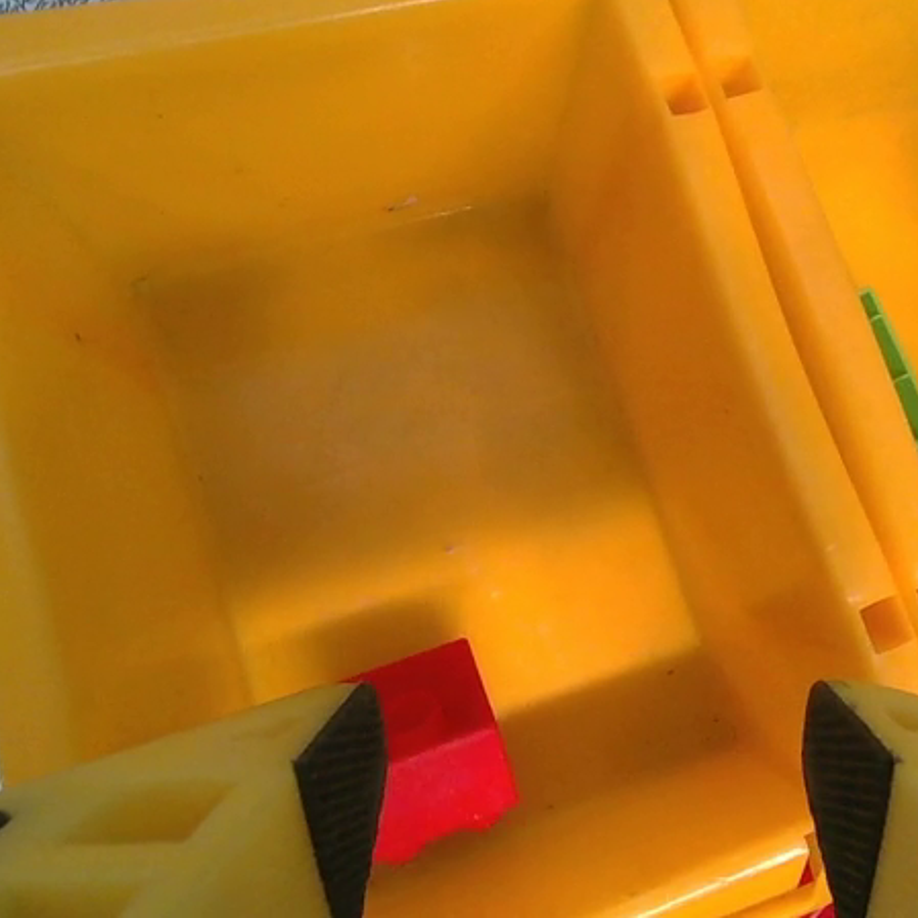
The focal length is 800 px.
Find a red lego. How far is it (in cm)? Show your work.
Location: (446, 775)
Opposite edges: (393, 664), (449, 833)
Size in the image = sqrt((449 - 393)^2 + (833 - 664)^2) = 178 px
True size: about 3.2 cm
Distance = focal length * true size / size in the image = 800 * 3.2 / 178 = 14.4 cm
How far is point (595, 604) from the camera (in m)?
0.186
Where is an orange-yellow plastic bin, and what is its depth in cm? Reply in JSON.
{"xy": [352, 326], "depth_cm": 18.9}
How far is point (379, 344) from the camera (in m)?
0.189
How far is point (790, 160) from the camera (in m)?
0.131
